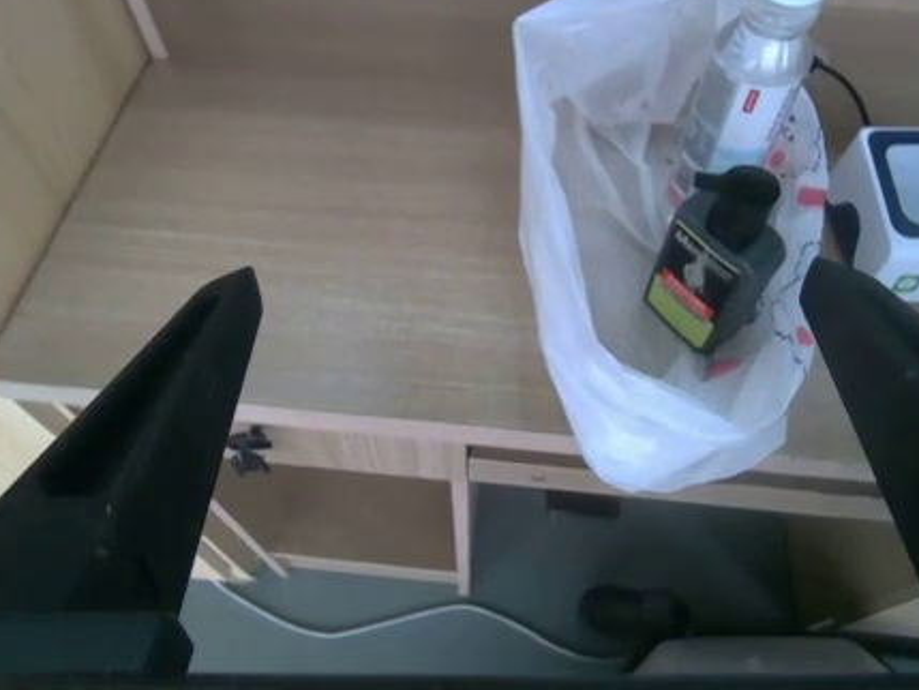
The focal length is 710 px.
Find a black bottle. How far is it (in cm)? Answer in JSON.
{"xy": [722, 253], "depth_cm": 39.9}
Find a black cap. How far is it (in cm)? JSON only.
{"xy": [746, 189], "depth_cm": 37.3}
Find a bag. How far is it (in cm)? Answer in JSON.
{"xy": [673, 410], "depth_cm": 35.4}
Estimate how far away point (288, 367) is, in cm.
46.0
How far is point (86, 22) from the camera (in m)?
0.538
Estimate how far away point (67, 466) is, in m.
0.086
